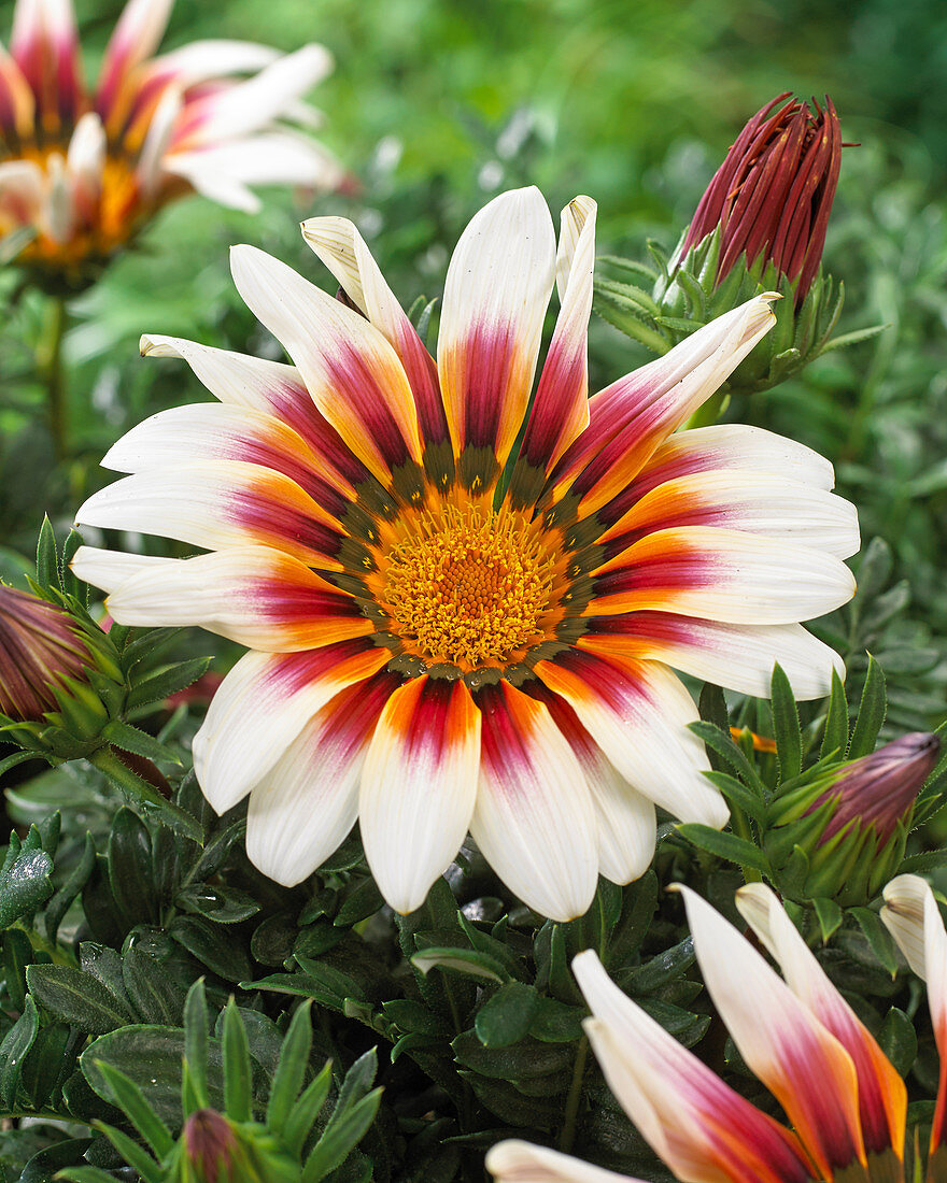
> please estimate depth for the unopened flower bud near x=774, y=193
(Unit: cm)
Around 18.4 centimeters.
> How far is the bud with green bracts near x=752, y=250 from where the picture was taken, in cm?
Around 18.7 centimeters.
> How far into the scene is the yellow disc floret near x=468, y=586, counting from the camera, in cm?
Around 19.6 centimeters.
